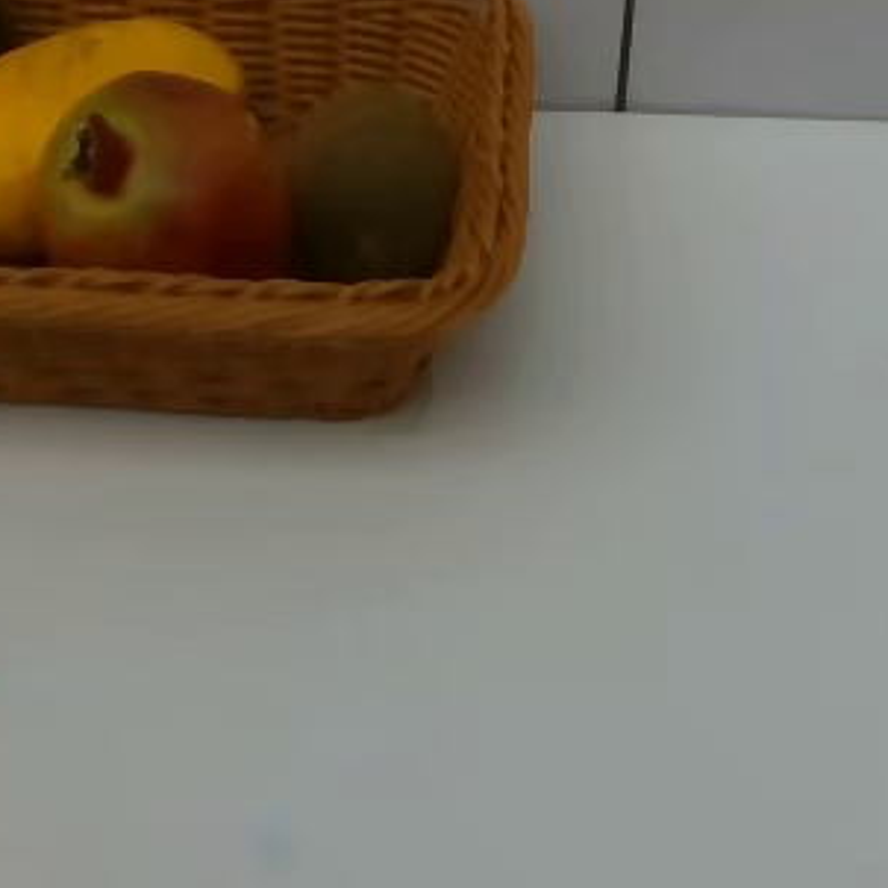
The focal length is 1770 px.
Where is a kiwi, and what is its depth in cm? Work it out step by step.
Location: (371, 160)
Edge pixels: (292, 183), (457, 183)
Size in pixels = 457 - 292 = 165 px
True size ≈ 5.2 cm
Distance = focal length · true size / size in pixels = 1770 · 5.2 / 165 = 55.8 cm
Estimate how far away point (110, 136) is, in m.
0.513
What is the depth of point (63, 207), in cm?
51.9
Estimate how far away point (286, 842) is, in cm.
45.0
